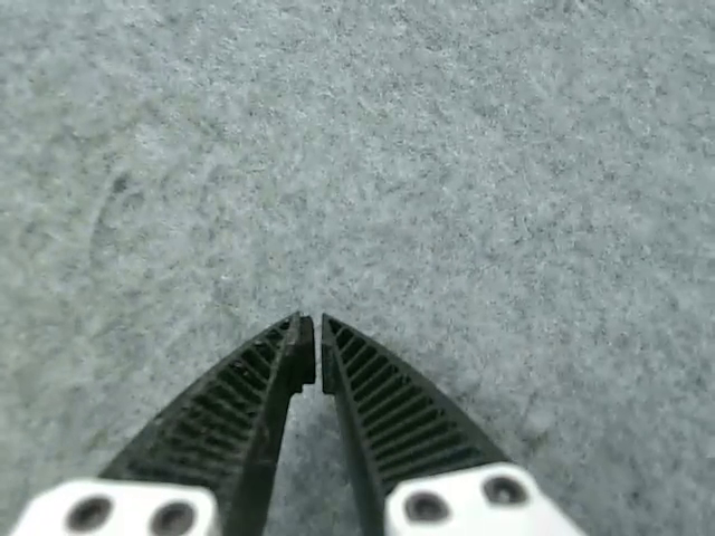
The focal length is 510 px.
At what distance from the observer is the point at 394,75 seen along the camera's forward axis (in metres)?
0.20

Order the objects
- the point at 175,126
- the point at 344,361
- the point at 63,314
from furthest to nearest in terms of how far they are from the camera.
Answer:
the point at 175,126 > the point at 63,314 > the point at 344,361

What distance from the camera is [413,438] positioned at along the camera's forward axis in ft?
0.30

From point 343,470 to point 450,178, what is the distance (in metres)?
0.10

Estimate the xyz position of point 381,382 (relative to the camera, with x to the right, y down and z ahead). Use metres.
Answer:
(0.007, 0.026, 0.110)

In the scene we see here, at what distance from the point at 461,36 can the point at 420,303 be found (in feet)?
0.38

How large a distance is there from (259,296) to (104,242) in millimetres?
50

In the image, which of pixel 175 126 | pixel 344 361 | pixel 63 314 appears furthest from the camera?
pixel 175 126

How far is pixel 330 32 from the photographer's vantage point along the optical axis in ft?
0.66

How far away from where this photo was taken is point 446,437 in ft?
0.29

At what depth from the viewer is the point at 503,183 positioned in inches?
7.19

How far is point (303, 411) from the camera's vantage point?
0.14 meters

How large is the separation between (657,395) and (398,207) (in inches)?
3.92

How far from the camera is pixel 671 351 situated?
0.529 feet

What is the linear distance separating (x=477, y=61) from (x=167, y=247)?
0.14 meters

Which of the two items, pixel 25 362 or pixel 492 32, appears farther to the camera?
pixel 492 32

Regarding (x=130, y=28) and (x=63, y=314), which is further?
(x=130, y=28)

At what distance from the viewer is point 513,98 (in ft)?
0.65

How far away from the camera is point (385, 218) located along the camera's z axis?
0.569 feet

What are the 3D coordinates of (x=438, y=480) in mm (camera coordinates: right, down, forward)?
(13, 34, 78)

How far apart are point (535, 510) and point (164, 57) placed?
0.19 m

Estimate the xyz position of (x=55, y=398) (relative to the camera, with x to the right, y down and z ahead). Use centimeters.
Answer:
(-8.0, 3.7, 13.8)

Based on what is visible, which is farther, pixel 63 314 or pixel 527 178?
pixel 527 178
